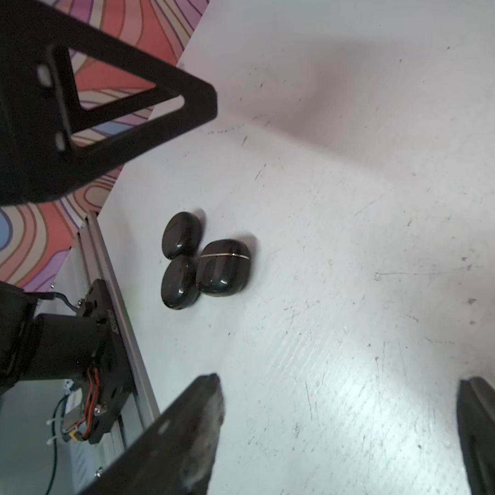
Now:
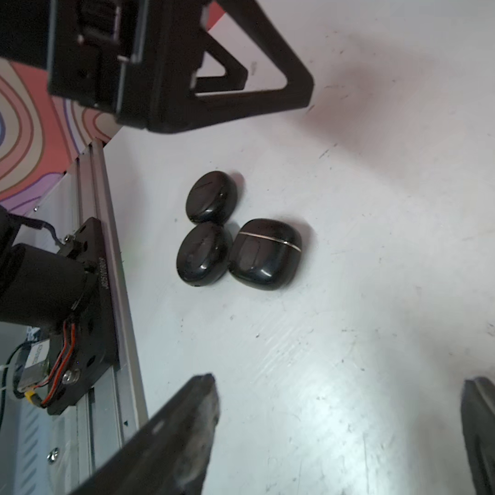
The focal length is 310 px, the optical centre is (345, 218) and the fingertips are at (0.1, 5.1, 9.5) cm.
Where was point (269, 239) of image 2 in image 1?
[222, 255]
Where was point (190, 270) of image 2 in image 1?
[172, 297]
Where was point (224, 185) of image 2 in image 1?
[187, 222]
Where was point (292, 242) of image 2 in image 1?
[238, 252]
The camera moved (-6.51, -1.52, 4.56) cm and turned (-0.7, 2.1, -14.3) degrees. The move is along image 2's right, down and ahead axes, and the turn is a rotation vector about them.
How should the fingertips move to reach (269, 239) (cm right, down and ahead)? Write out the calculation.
In image 1: (222, 255)
Lens distortion: small
Corrected for the turn = (222, 255) rotated by (0.7, -2.1, 14.3) degrees = (204, 218)
Parallax in x = 204 - 269 = -65 px
Pixels from centre = 204 - 345 = -141 px
Depth = (focal length * move right - pixels from centre * move ahead) / parallax = (310 * (-6.51) - (-141) * 4.56) / (-65) = (-2018.1 - (-642.96)) / (-65) = -1375.14 / (-65) = 21.2 cm
Right of the camera = (x - centre x) * depth / focal length = (269 - 345) * 21.2 / 310 = -5.2 cm
Down from the camera = (y - centre y) * depth / focal length = (239 - 218) * 21.2 / 310 = 1.4 cm
From the fingertips = (right, down, depth) - fingertips = (-5.2, 1.4, 21.2) - (0.1, 5.1, 9.5) = (-5.3, -3.7, 11.7) cm
Between the fingers? no
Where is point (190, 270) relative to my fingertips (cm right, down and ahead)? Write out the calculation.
In image 1: (172, 297)
Lens distortion: small
Corrected for the turn = (172, 297) rotated by (0.7, -2.1, 14.3) degrees = (143, 247)
Parallax in x = 143 - 190 = -47 px
Pixels from centre = 143 - 345 = -202 px
Depth = (focal length * move right - pixels from centre * move ahead) / parallax = (310 * (-6.51) - (-202) * 4.56) / (-47) = (-2018.1 - (-921.12)) / (-47) = -1096.98 / (-47) = 23.3 cm
Right of the camera ~ -11.7 cm
Down from the camera ~ 3.6 cm
From the fingertips = (right, down, depth) - fingertips = (-11.7, 3.6, 23.3) - (0.1, 5.1, 9.5) = (-11.8, -1.5, 13.8) cm
Between the fingers? no
